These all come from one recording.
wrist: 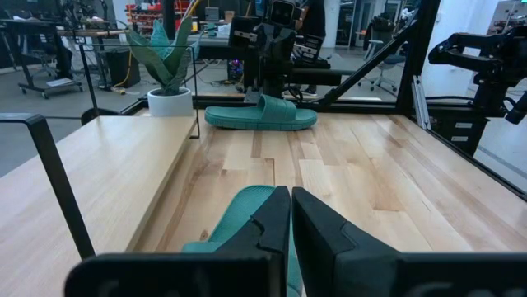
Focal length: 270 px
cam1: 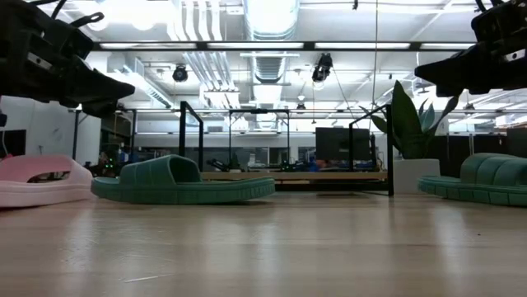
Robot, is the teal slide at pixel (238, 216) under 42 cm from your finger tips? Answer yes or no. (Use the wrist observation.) yes
